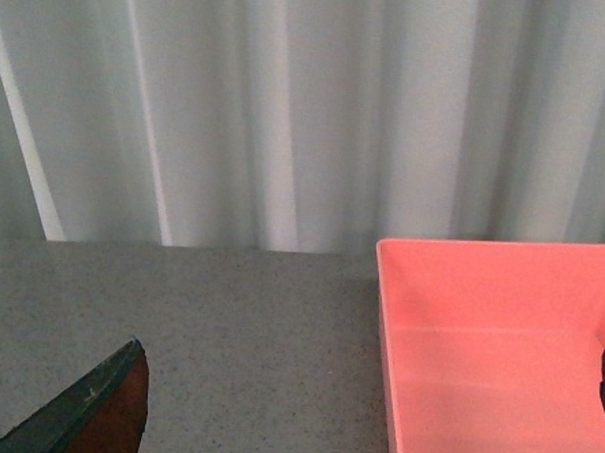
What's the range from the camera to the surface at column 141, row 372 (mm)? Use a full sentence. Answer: In this image, the depth of the surface at column 141, row 372 is roughly 100 mm.
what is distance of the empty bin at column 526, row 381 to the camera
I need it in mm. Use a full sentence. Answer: The empty bin at column 526, row 381 is at a depth of 490 mm.
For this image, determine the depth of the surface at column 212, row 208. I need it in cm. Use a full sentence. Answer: The z-distance from the camera to the surface at column 212, row 208 is 71.3 cm.
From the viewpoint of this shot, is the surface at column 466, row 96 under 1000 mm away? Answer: Yes.
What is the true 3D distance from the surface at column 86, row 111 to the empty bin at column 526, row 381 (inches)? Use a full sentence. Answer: The vector from the surface at column 86, row 111 to the empty bin at column 526, row 381 has a length of 22.4 in.
